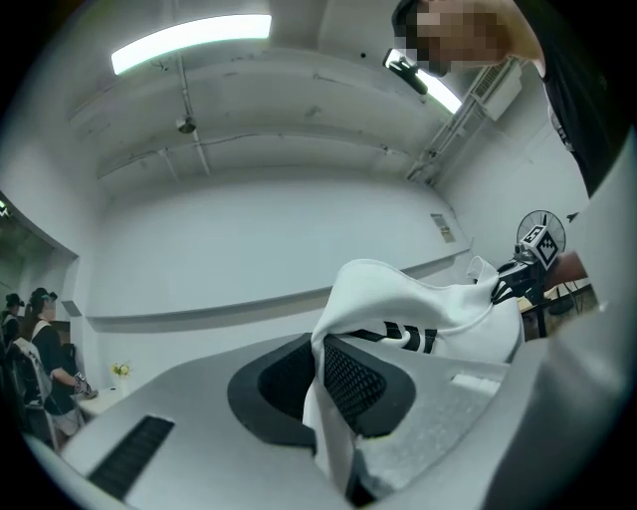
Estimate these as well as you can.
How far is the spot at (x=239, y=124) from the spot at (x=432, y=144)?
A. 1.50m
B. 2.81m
B. 2.81m

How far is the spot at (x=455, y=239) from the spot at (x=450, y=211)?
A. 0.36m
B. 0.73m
B. 0.73m

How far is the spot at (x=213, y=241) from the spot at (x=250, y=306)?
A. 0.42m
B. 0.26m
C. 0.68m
C. 0.68m

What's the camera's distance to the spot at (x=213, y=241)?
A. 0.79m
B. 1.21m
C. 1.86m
B. 1.21m

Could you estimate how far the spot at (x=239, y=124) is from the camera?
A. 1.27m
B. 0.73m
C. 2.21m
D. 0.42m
A. 1.27m

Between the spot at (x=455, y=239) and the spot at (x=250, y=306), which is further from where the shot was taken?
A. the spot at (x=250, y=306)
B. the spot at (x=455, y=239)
B. the spot at (x=455, y=239)

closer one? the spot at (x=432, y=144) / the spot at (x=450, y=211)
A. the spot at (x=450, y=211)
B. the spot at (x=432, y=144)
B. the spot at (x=432, y=144)

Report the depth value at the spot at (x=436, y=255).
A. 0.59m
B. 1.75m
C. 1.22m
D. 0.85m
B. 1.75m

